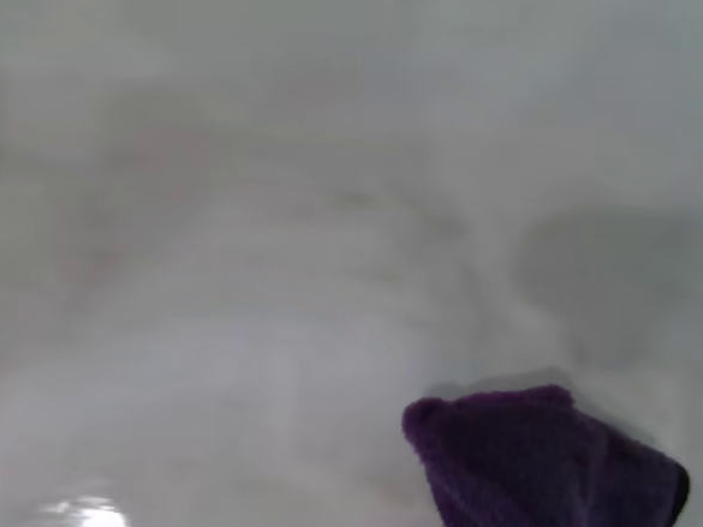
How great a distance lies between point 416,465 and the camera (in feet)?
0.813

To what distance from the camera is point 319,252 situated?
259 millimetres

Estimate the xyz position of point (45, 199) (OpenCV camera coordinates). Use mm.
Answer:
(-107, -22, 260)

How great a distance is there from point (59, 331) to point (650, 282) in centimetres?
20.6

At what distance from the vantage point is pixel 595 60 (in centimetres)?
27.2

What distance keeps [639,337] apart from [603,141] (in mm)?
73

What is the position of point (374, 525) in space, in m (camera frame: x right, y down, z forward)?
(0.008, 0.088, 0.244)

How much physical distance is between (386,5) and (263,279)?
0.370 ft

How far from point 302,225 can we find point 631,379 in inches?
4.98

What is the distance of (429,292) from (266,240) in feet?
0.200

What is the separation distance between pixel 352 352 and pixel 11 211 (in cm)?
12.8

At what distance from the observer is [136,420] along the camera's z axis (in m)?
0.250

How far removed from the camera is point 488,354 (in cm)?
25.1

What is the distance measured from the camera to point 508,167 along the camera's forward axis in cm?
26.4

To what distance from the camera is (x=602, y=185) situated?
263mm

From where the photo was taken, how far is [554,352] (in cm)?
25.1

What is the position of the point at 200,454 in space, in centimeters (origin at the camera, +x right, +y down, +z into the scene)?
(-5.1, 6.4, 24.8)

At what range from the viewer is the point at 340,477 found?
0.809 feet
